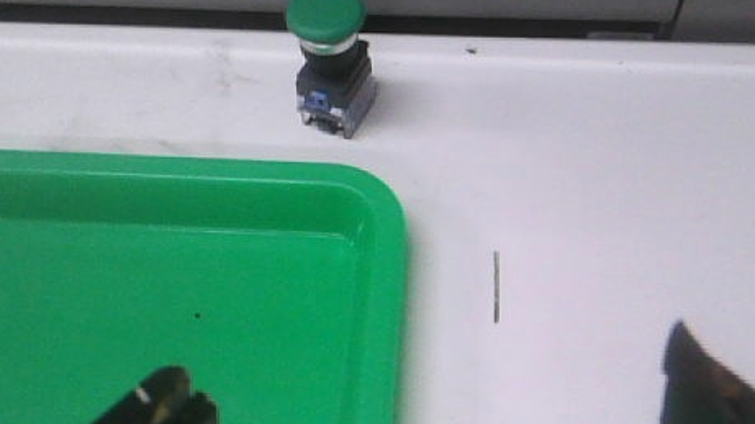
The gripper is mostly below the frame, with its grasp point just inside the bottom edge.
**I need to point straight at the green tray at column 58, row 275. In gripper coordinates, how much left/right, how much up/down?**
Left: 173 mm, down: 97 mm.

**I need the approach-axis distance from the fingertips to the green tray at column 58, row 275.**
Approx. 245 mm.

